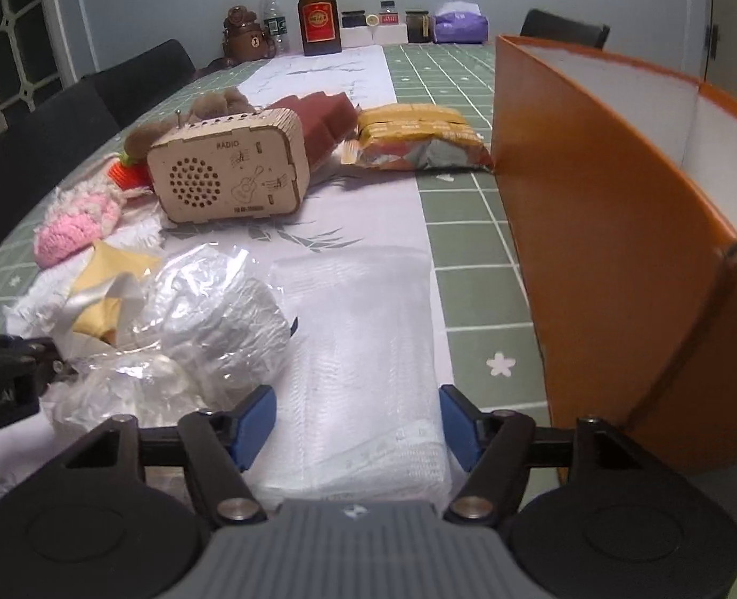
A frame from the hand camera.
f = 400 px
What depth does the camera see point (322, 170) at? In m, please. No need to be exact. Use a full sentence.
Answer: In camera coordinates, point (322, 170) has a depth of 0.31m.
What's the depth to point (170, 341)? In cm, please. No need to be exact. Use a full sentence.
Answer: The range from the camera to point (170, 341) is 12cm.
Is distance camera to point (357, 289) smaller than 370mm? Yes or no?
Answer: yes
